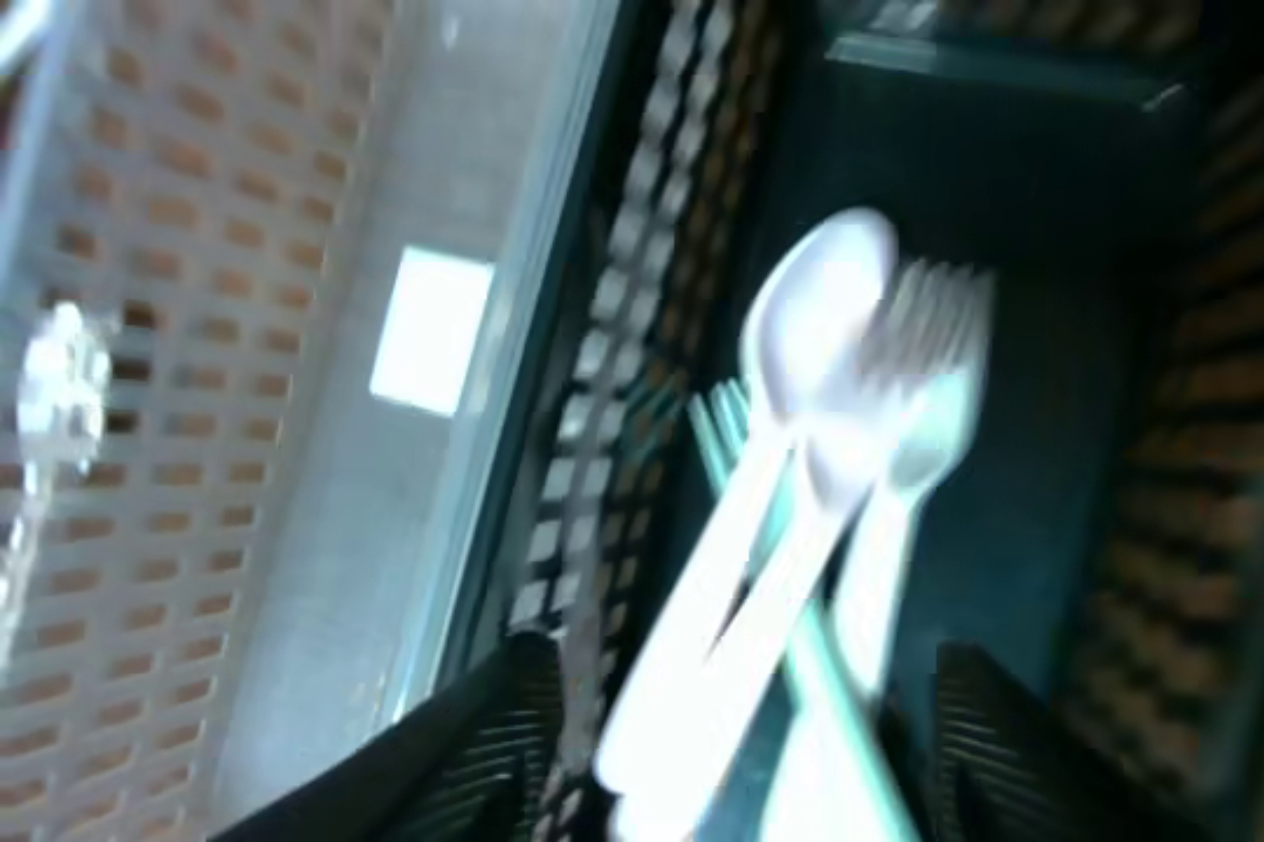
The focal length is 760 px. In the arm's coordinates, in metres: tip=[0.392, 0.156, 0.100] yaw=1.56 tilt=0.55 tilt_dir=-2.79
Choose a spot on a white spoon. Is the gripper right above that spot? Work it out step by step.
White spoon: pixel (806, 328)
Going straight down, the gripper lands at: (826, 588)
Error right in the picture ≈ -0.005 m
Error up in the picture ≈ 0.064 m
Picture right, in the arm's axes = (cos(yaw), sin(yaw)) = (cos(1.56), sin(1.56)) = (0.011, 1.000)
Picture up, in the arm's axes = (-sin(yaw), cos(yaw)) = (-1.000, 0.011)
Move = error right * picture right + error up * picture up = -0.005 * (0.011, 1.000) + 0.064 * (-1.000, 0.011) = (-0.064, -0.004) m
New position = tip + move = (0.392, 0.156) + (-0.064, -0.004) = (0.328, 0.152) m
Distance to move = sqrt((-0.064)^2 + (-0.004)^2) = 0.064 m
Lined up (within 0.02 m)? 0.064 >= 0.02, so no
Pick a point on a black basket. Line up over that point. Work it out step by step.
Black basket: pixel (1124, 352)
Going straight down, the gripper lands at: (826, 588)
Error right in the picture ≈ 0.071 m
Error up in the picture ≈ 0.058 m
Picture right, in the arm's axes = (cos(yaw), sin(yaw)) = (cos(1.56), sin(1.56)) = (0.011, 1.000)
Picture up, in the arm's axes = (-sin(yaw), cos(yaw)) = (-1.000, 0.011)
Move = error right * picture right + error up * picture up = 0.071 * (0.011, 1.000) + 0.058 * (-1.000, 0.011) = (-0.057, 0.072) m
New position = tip + move = (0.392, 0.156) + (-0.057, 0.072) = (0.335, 0.228) m
Distance to move = sqrt((-0.057)^2 + 0.072^2) = 0.092 m
Already lined up (within 0.02 m)? 0.092 >= 0.02, so no
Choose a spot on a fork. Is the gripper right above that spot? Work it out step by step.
Fork: pixel (930, 352)
Going straight down, the gripper lands at: (826, 588)
Error right in the picture ≈ 0.025 m
Error up in the picture ≈ 0.058 m
Picture right, in the arm's axes = (cos(yaw), sin(yaw)) = (cos(1.56), sin(1.56)) = (0.011, 1.000)
Picture up, in the arm's axes = (-sin(yaw), cos(yaw)) = (-1.000, 0.011)
Move = error right * picture right + error up * picture up = 0.025 * (0.011, 1.000) + 0.058 * (-1.000, 0.011) = (-0.058, 0.026) m
New position = tip + move = (0.392, 0.156) + (-0.058, 0.026) = (0.334, 0.182) m
Distance to move = sqrt((-0.058)^2 + 0.026^2) = 0.064 m
Lined up (within 0.02 m)? 0.064 >= 0.02, so no
